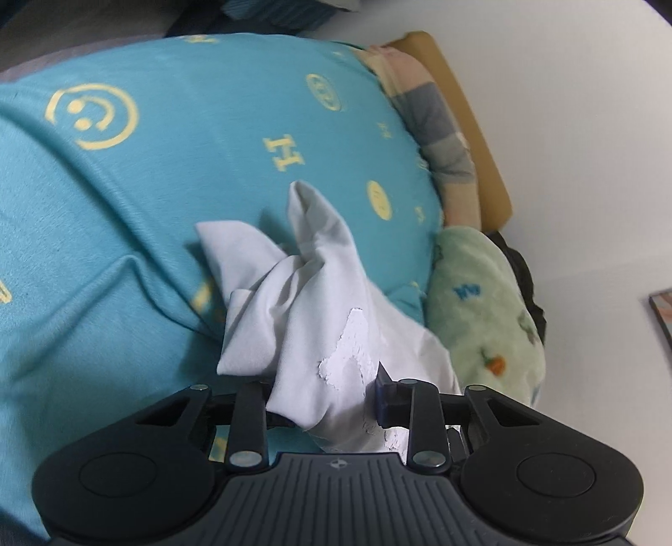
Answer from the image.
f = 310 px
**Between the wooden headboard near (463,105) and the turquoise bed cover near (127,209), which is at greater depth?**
In terms of distance to the camera, between the wooden headboard near (463,105) and the turquoise bed cover near (127,209) the larger belongs to the wooden headboard.

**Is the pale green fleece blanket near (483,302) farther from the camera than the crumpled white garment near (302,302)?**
yes

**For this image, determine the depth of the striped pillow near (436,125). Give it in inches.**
The striped pillow near (436,125) is at a depth of 28.0 in.

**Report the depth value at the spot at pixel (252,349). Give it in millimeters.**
In camera coordinates, the spot at pixel (252,349) has a depth of 113 mm.

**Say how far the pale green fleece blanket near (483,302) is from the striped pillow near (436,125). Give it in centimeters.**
In the real scene, the pale green fleece blanket near (483,302) and the striped pillow near (436,125) are separated by 49.2 cm, point to point.

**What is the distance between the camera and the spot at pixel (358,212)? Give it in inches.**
The spot at pixel (358,212) sits 16.5 in from the camera.

